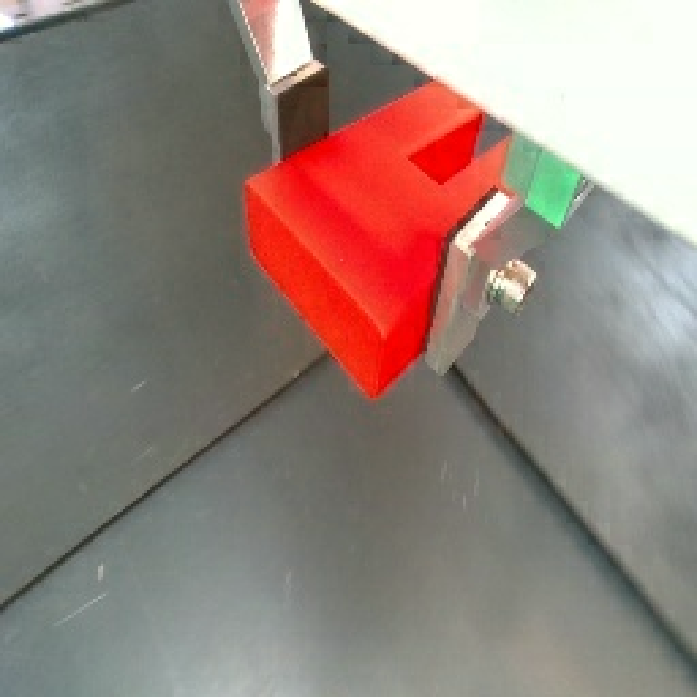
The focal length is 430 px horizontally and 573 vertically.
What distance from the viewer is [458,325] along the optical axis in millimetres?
122

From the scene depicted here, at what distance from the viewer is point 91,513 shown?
0.26 m

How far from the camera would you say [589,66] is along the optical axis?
61mm

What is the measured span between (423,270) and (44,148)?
22.6 cm

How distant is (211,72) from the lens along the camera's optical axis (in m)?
0.27

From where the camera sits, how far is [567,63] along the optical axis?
6.3cm

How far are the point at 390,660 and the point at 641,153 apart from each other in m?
0.25

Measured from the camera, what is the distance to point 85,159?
0.797ft

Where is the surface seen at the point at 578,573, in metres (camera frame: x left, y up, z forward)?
(-0.159, -0.111, 0.283)

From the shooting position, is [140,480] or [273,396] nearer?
[140,480]

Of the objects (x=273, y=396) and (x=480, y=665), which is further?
(x=273, y=396)

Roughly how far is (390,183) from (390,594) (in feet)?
0.66

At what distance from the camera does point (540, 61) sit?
6.5 cm

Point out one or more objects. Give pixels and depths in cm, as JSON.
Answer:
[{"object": "block", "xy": [368, 232], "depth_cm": 13.4}]

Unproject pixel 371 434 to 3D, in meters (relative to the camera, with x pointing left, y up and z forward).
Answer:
(-0.023, -0.046, 0.317)

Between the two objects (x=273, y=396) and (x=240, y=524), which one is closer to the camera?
(x=240, y=524)

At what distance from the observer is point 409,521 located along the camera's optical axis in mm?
291

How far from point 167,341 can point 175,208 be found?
0.06 m
